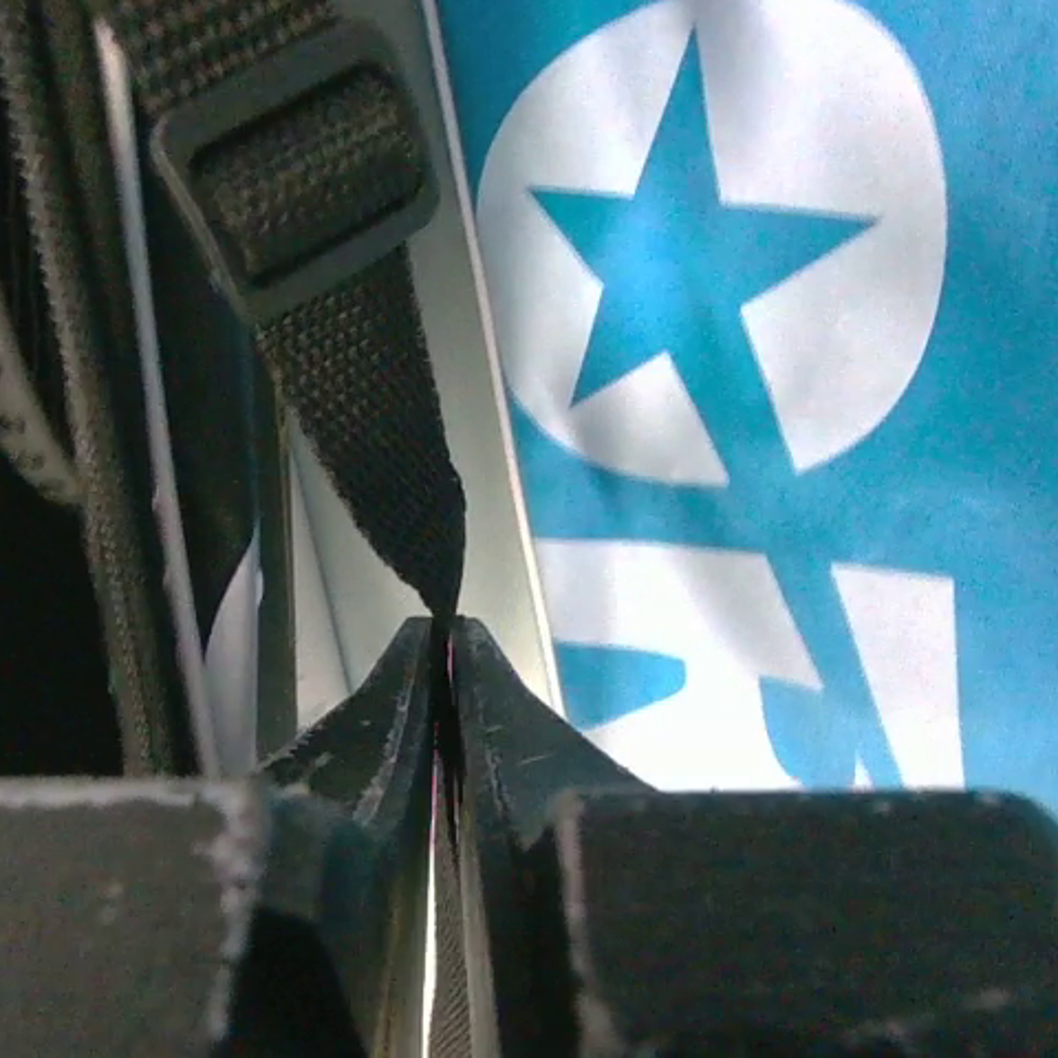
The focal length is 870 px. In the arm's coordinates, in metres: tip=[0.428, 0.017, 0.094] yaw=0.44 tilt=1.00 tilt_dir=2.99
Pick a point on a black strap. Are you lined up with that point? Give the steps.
Black strap: at (375, 441)
Going straight down, the gripper lands at: (682, 540)
Offset right in the picture ≈ 0.017 m, ignoring height (the point only appears left of the landing spot because of the viewpoint)
Offset up in the picture ≈ 0.043 m
Picture right, in the arm's axes = (cos(yaw), sin(yaw)) = (cos(0.44), sin(0.44)) = (0.905, 0.426)
Picture up, in the arm's axes = (-sin(yaw), cos(yaw)) = (-0.426, 0.905)
Move = offset right × picture right + offset up × picture up = 0.017 × (0.905, 0.426) + 0.043 × (-0.426, 0.905) = (-0.003, 0.046) m
Goal = tip + move = (0.428, 0.017) + (-0.003, 0.046) = (0.425, 0.063) m
Distance to move = √((-0.003)² + 0.046²) = 0.046 m
Lined up (within 0.02 m)? 0.046 ≥ 0.02, so no
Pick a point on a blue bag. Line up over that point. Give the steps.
Blue bag: at (794, 375)
Going straight down, the gripper lands at: (682, 540)
Offset right in the picture ≈ 0.021 m
Offset up in the picture ≈ 0.039 m
Picture right, in the arm's axes = (cos(yaw), sin(yaw)) = (cos(0.44), sin(0.44)) = (0.905, 0.426)
Picture up, in the arm's axes = (-sin(yaw), cos(yaw)) = (-0.426, 0.905)
Move = offset right × picture right + offset up × picture up = 0.021 × (0.905, 0.426) + 0.039 × (-0.426, 0.905) = (0.002, 0.044) m
Goal = tip + move = (0.428, 0.017) + (0.002, 0.044) = (0.430, 0.061) m
Distance to move = √(0.002² + 0.044²) = 0.044 m
Lined up already (within 0.02 m)? 0.044 ≥ 0.02, so no
